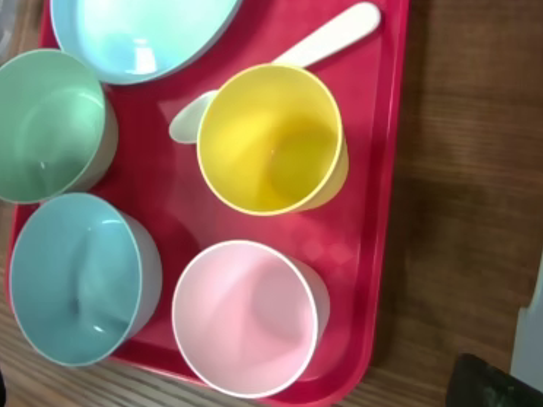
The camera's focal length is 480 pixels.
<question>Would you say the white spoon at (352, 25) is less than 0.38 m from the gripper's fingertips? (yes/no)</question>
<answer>yes</answer>
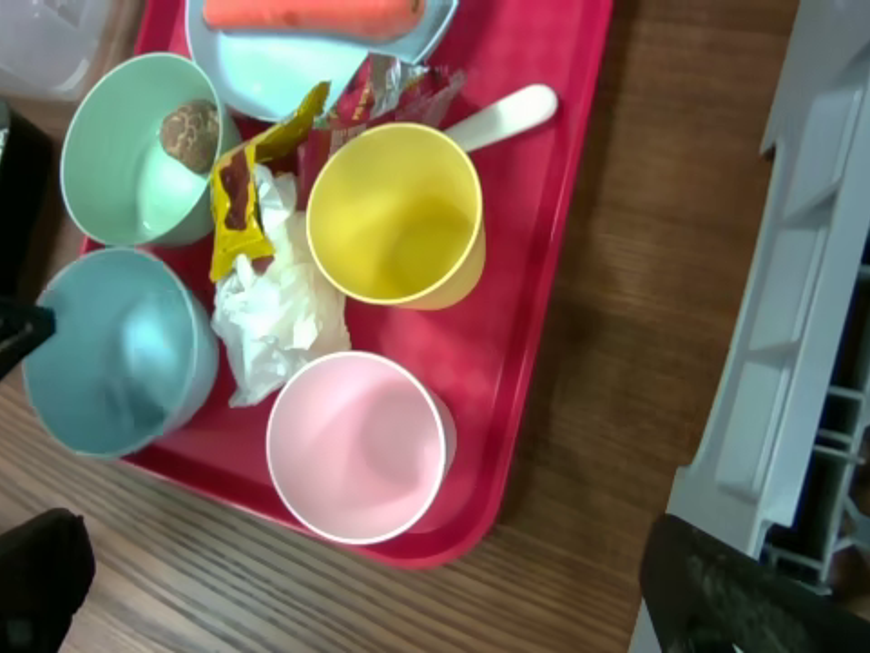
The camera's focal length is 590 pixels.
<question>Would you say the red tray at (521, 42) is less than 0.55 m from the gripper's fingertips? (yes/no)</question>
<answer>yes</answer>
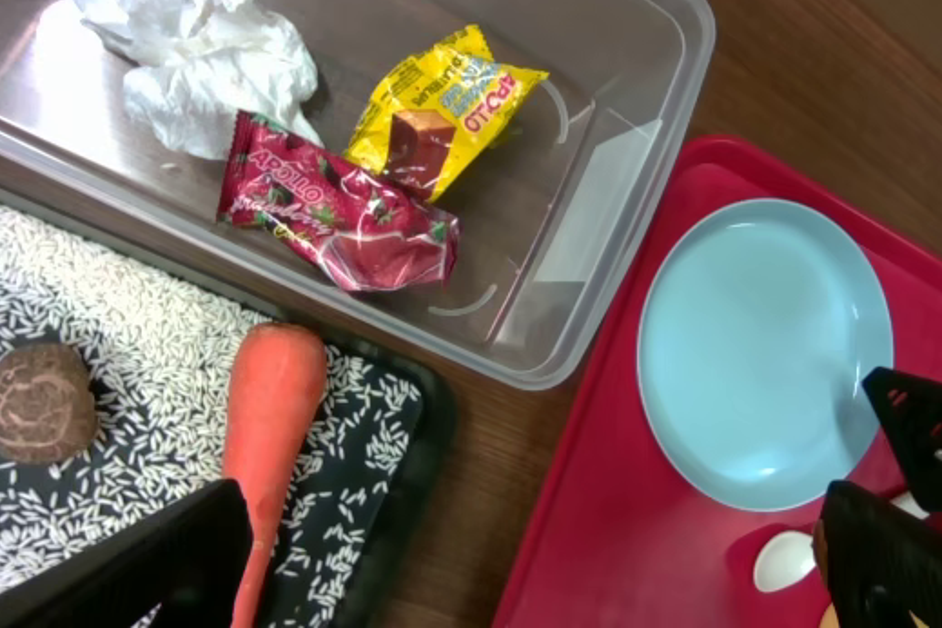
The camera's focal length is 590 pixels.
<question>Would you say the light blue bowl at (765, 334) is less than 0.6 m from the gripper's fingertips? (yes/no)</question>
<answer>yes</answer>
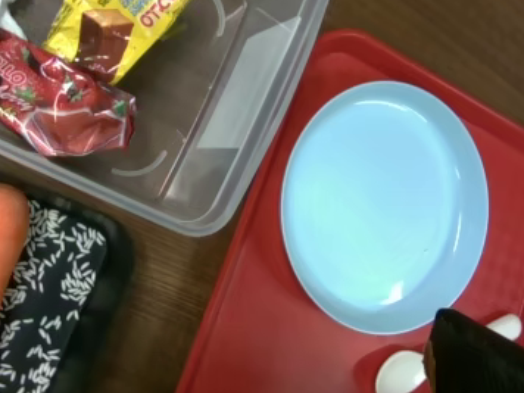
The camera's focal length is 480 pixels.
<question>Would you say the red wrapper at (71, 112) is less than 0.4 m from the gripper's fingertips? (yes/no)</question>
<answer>yes</answer>
